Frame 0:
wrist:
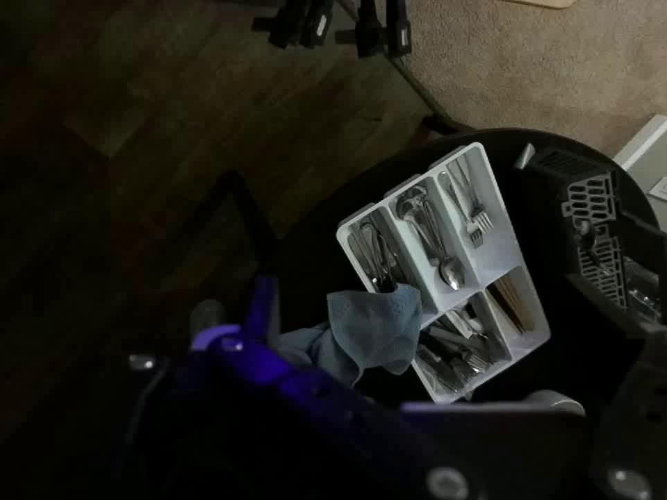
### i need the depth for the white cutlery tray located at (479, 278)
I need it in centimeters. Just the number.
88

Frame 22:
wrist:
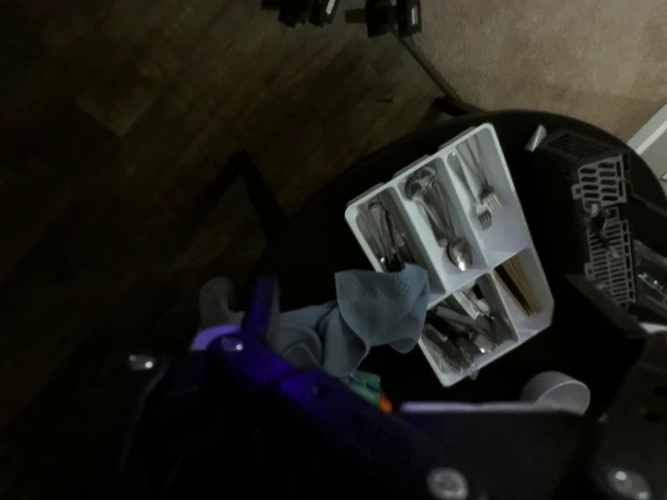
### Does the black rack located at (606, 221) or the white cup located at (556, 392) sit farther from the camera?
white cup

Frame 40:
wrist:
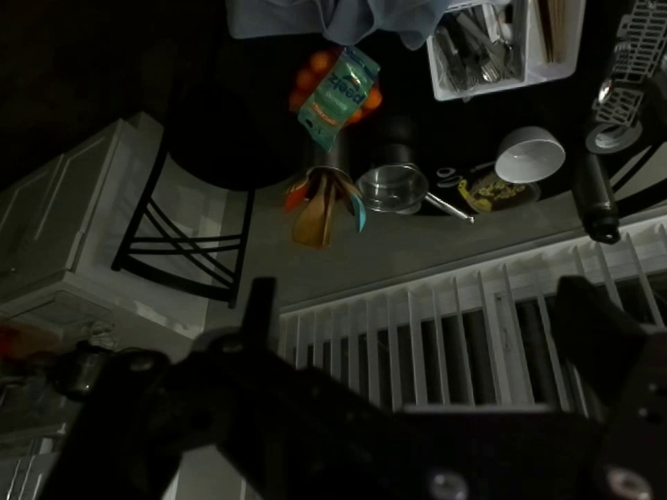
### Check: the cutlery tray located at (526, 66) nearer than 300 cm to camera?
yes

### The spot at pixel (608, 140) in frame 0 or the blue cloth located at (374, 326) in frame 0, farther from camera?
spot at pixel (608, 140) in frame 0

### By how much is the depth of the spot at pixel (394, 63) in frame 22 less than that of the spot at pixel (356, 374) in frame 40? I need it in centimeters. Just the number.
42

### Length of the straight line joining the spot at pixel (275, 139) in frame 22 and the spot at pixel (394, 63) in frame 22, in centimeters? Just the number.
38

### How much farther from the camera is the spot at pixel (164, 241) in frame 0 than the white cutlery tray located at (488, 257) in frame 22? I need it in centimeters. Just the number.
43

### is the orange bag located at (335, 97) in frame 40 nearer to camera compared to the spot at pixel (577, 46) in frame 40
no

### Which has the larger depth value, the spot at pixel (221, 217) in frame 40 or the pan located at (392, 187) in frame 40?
spot at pixel (221, 217) in frame 40

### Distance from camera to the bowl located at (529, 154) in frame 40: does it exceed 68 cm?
yes

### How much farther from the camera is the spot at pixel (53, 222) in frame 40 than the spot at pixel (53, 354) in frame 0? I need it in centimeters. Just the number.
73

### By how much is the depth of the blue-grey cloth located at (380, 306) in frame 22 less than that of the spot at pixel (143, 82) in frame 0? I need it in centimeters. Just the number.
31

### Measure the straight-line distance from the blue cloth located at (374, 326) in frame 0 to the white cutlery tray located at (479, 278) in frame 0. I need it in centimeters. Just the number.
20

